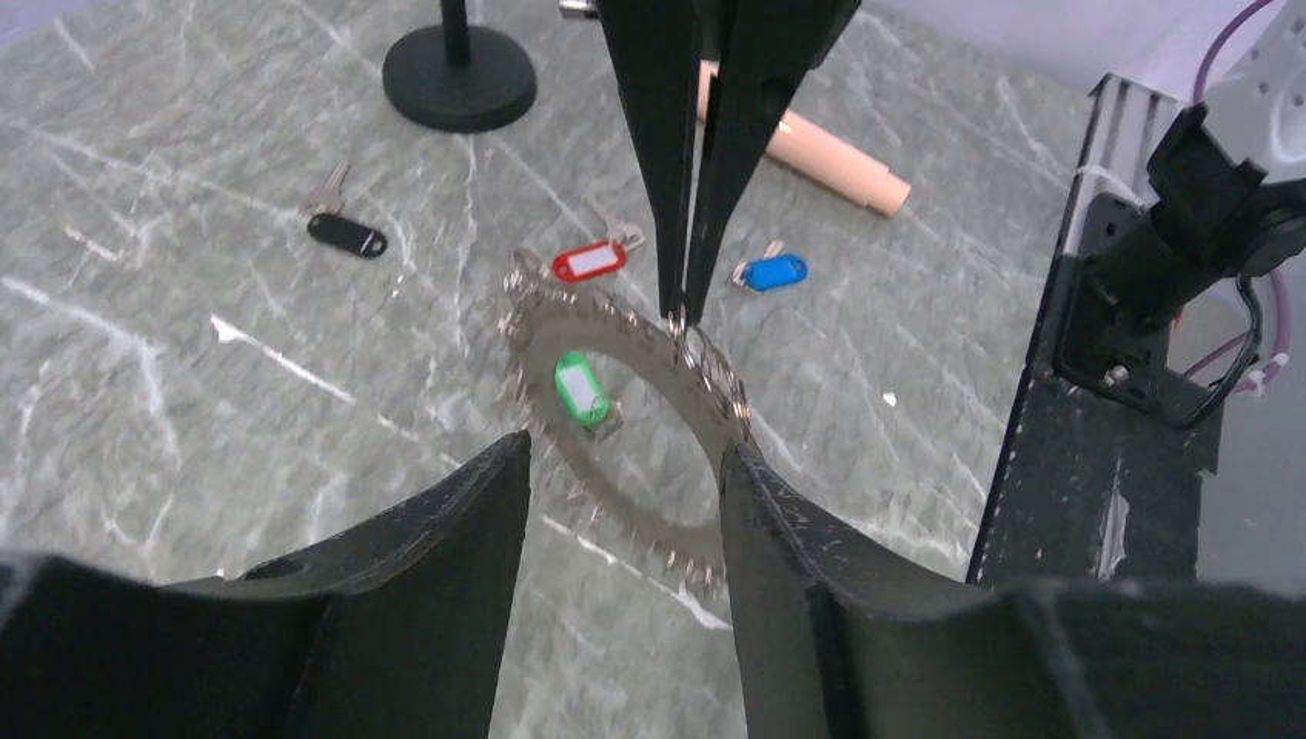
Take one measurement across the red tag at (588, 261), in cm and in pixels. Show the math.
True span ~ 4.7 cm
Opposite edges: (555, 272), (624, 250)
Span in the image = sqrt((624 - 555)**2 + (272 - 250)**2) = 72 px
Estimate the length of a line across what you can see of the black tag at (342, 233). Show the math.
True span ~ 4.9 cm
Opposite edges: (310, 221), (385, 249)
Span in the image = sqrt((385 - 310)**2 + (249 - 221)**2) = 80 px
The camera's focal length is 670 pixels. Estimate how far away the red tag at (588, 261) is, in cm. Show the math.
Distance = focal length * true span / span in the image = 670 * 4.7 / 72 = 43.7 cm
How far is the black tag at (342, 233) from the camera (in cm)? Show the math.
Distance = focal length * true span / span in the image = 670 * 4.9 / 80 = 41.0 cm
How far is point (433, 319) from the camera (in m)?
0.390
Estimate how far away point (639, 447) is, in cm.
36.8
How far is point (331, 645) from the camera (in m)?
0.057
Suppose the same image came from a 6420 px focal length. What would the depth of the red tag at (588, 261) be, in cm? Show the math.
Distance = focal length * true span / span in the image = 6420 * 4.7 / 72 = 419.1 cm
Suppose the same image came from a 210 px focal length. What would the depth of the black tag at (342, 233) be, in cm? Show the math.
Distance = focal length * true span / span in the image = 210 * 4.9 / 80 = 12.9 cm
